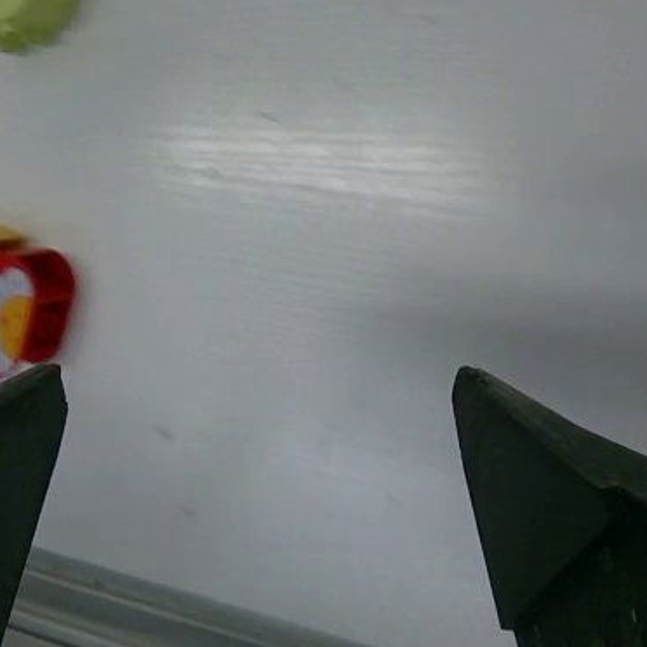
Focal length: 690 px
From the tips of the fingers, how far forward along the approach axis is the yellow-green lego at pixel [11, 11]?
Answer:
That'd be 8.2 inches.
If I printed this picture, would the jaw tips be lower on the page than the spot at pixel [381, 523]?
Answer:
No.
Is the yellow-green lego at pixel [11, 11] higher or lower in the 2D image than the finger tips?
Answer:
In the 2D image, the yellow-green lego at pixel [11, 11] appears higher than the finger tips.
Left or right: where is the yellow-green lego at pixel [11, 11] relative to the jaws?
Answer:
The yellow-green lego at pixel [11, 11]? left.
